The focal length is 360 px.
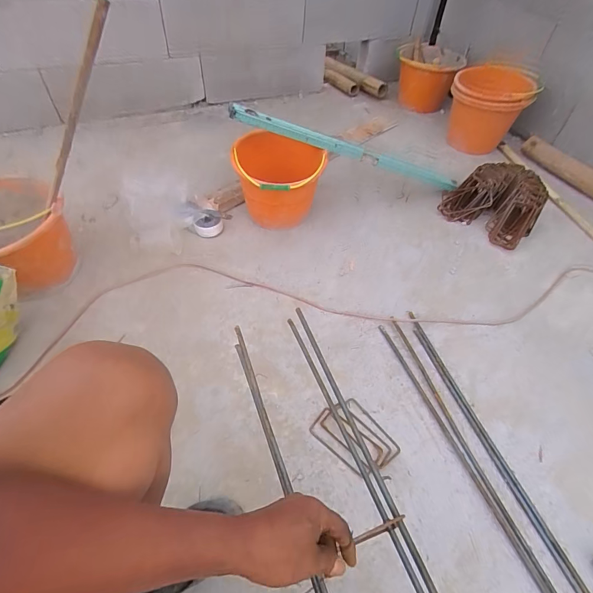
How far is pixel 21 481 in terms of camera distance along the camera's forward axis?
27.4cm

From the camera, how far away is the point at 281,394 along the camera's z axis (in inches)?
32.63

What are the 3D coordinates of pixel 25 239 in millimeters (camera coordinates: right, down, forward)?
(-636, -134, 835)

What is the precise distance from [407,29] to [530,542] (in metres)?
2.26

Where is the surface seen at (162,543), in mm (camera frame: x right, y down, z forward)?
(-106, 194, 280)

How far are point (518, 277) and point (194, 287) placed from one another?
3.216 ft

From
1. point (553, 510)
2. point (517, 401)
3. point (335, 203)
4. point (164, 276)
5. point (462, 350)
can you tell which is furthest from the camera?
point (335, 203)

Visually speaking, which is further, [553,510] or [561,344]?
[561,344]

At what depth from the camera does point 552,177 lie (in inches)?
59.18

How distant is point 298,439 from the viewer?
2.476 feet

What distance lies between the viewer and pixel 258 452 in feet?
2.41

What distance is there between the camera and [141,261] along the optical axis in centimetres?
111.3

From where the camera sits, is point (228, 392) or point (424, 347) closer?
point (228, 392)

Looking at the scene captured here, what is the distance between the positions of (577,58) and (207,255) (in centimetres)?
157.6

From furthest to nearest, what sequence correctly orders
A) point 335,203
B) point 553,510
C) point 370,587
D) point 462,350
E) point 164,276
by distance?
1. point 335,203
2. point 164,276
3. point 462,350
4. point 553,510
5. point 370,587

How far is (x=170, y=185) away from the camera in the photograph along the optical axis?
4.893 feet

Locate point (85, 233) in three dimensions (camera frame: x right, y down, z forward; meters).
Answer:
(-0.713, -0.215, 1.206)

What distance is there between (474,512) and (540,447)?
0.22m

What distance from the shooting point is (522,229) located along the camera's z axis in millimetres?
1191

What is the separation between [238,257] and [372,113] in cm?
123.2

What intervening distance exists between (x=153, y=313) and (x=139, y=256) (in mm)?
226

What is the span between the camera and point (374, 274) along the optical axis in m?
1.06

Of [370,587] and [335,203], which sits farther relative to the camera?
[335,203]
